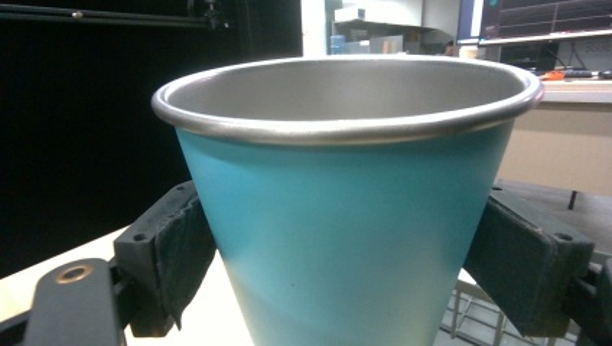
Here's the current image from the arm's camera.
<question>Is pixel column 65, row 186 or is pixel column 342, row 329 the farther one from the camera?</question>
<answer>Comparing pixel column 342, row 329 and pixel column 65, row 186, the more distant object is pixel column 65, row 186.</answer>
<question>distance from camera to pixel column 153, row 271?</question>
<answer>Looking through the camera, pixel column 153, row 271 is about 6.6 centimeters away.</answer>
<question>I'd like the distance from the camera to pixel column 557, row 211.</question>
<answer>Relative to the camera, pixel column 557, row 211 sits at a depth of 172.9 centimeters.</answer>
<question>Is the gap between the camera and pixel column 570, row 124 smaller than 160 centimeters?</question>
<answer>Yes.</answer>
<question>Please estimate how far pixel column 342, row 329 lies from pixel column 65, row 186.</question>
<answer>Pixel column 342, row 329 and pixel column 65, row 186 sit about 122.4 centimeters from each other.</answer>
